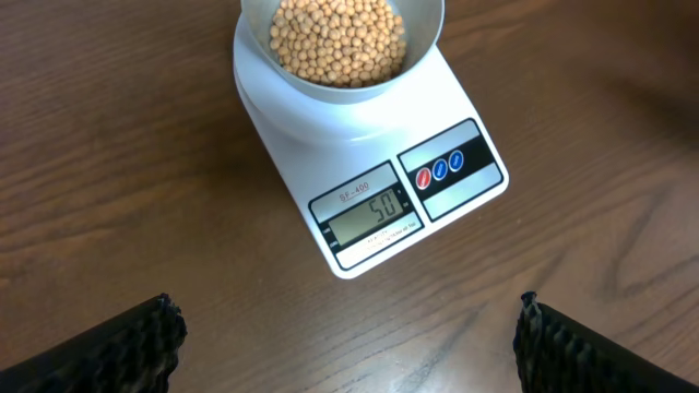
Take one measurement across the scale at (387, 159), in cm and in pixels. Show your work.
Physical size ≈ 15.1 cm
Edges: (273, 160), (448, 67)
Apparent size = √((448 − 273)² + (160 − 67)²) = 198 px
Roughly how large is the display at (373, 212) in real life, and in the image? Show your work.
Physical size ≈ 5.0 cm
Edges: (334, 233), (396, 201)
Apparent size = √((396 − 334)² + (233 − 201)²) = 70 px
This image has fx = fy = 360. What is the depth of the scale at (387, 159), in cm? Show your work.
Depth = focal length × physical size / apparent size = 360 × 15.1 / 198 = 27.5 cm
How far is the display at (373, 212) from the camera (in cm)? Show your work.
Depth = focal length × physical size / apparent size = 360 × 5.0 / 70 = 25.7 cm
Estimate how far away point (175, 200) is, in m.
0.260
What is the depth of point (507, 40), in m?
0.308
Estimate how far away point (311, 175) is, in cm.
24.9
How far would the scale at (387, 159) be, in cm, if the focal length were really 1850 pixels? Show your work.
Depth = focal length × physical size / apparent size = 1850 × 15.1 / 198 = 141.1 cm
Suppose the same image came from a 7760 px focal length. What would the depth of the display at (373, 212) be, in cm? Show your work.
Depth = focal length × physical size / apparent size = 7760 × 5.0 / 70 = 554.3 cm
